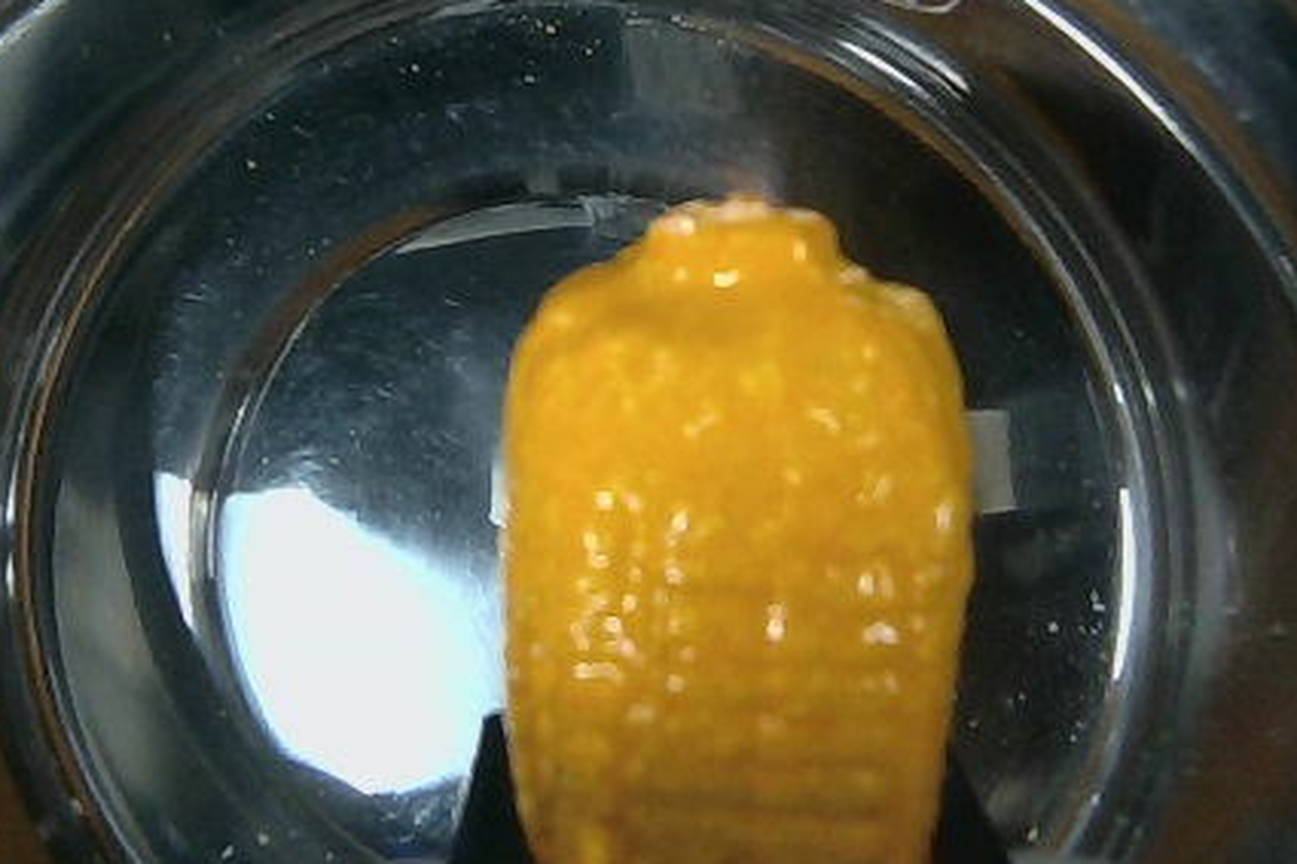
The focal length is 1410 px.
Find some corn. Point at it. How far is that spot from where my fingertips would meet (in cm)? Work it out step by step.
Where the fingertips would meet: pixel (705, 804), depth ~ 16.0 cm
Corn: pixel (737, 444), depth ~ 12.0 cm
Forward = object depth - fingertip depth = 12.0 - 16.0 = -4.0 cm
Right of the fingertips ~ 0.0 cm
Down from the fingertips ~ -4.6 cm
Distance = sqrt(forward**2 + right**2 + down**2) = sqrt((-4.0)**2 + 0.0**2 + (-4.6)**2) = 6.1 cm
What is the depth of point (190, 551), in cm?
24.9
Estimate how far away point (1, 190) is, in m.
0.199
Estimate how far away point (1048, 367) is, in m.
0.229
